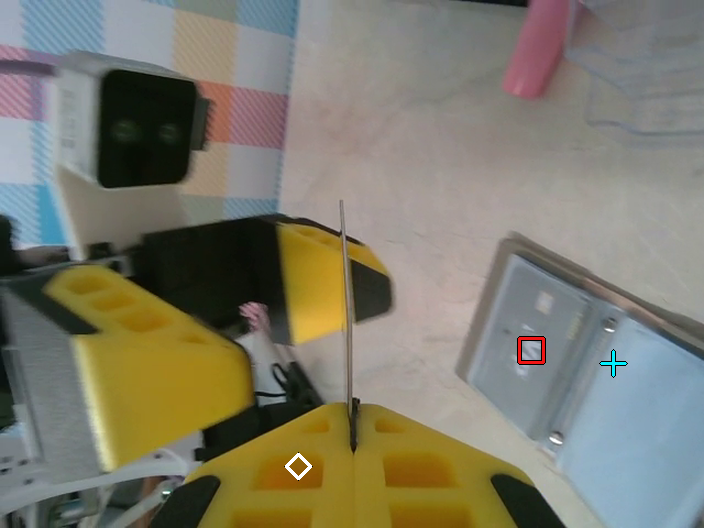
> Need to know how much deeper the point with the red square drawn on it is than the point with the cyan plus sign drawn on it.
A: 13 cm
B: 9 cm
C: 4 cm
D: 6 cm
C
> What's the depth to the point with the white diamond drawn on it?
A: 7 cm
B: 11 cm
A
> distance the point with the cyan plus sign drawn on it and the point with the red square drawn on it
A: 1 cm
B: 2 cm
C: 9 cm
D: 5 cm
D
